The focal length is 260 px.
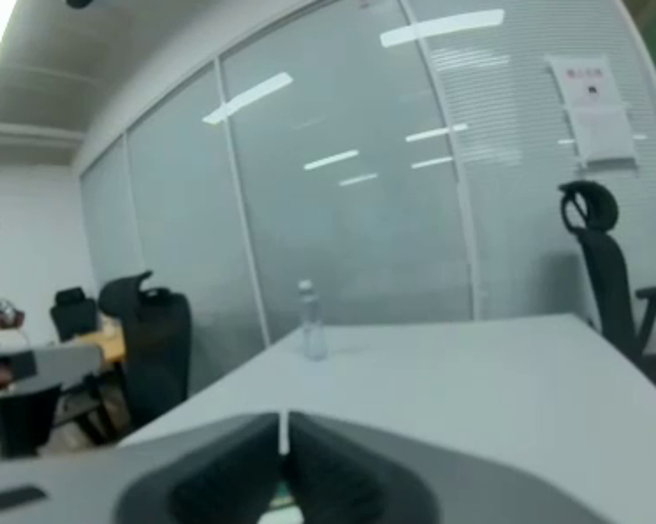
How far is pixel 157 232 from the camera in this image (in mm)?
1693

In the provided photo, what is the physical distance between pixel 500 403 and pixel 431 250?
772 millimetres

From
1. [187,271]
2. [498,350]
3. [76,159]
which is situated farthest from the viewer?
[76,159]

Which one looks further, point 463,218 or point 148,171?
point 148,171

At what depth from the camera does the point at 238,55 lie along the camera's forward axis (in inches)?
51.60

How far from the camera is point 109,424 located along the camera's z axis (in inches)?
40.67

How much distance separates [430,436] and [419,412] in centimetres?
7.0

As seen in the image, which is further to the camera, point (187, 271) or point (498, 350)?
point (187, 271)

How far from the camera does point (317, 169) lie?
1240 millimetres

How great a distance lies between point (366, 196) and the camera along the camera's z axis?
1.178 metres

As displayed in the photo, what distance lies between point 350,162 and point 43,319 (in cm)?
315.2

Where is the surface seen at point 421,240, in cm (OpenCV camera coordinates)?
(39.6, -9.5, 111.9)

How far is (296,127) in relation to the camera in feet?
4.103

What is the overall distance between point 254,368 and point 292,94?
128.6 cm

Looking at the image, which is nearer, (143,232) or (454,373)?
(454,373)

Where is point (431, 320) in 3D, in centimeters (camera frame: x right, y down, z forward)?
(46.3, 25.3, 113.5)

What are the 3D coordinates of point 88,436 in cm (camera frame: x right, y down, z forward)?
(-93.3, 69.4, 65.1)

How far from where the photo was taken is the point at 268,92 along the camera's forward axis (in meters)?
1.276

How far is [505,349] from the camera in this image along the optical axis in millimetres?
601

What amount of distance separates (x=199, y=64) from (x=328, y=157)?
114.5cm

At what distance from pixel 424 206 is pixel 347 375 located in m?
0.788

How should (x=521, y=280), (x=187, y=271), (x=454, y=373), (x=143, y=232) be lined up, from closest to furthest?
(x=454, y=373), (x=521, y=280), (x=187, y=271), (x=143, y=232)

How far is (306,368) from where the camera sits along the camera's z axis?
0.682 meters
